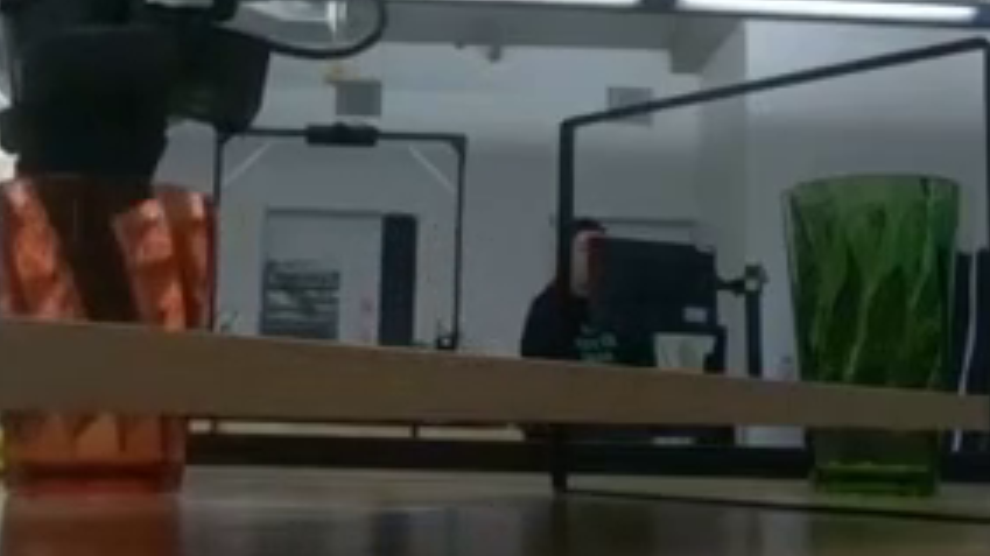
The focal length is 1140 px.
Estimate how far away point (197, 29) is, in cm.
49.5
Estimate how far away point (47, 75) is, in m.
0.40
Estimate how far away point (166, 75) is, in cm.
41.6
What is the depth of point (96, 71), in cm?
40.8
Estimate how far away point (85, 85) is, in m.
0.41
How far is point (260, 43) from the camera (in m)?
0.50
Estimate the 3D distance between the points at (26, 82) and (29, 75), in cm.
0.3
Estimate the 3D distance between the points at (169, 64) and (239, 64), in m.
0.08
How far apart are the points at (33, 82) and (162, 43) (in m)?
0.05
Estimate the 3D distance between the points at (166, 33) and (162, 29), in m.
0.002
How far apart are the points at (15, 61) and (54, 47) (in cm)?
1.4
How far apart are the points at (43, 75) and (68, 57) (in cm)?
1.1
